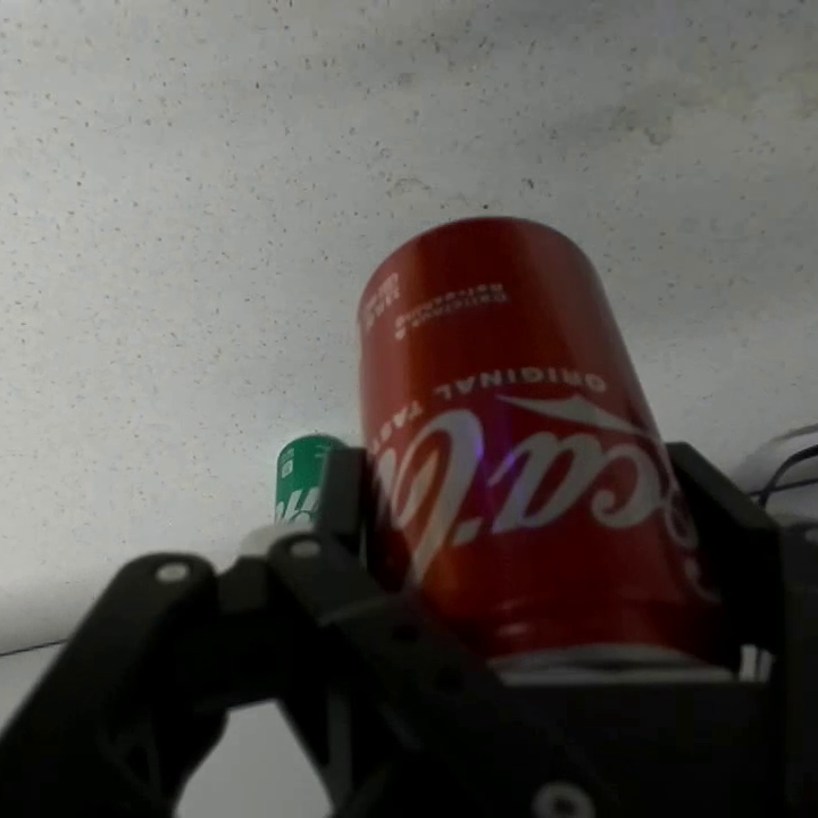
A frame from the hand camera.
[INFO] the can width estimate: 0.052m.
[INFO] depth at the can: 0.151m.
